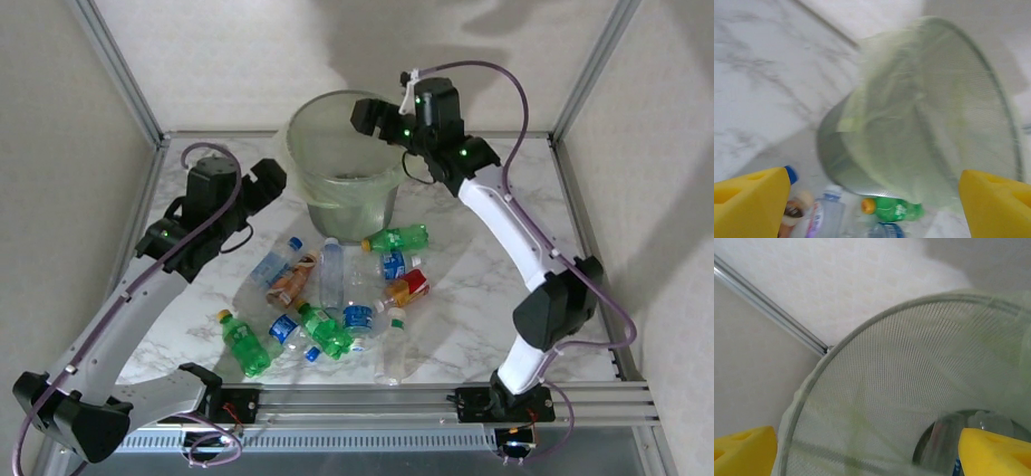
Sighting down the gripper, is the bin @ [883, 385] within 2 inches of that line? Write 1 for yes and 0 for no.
0
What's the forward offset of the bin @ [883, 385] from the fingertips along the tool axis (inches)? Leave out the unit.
7.9
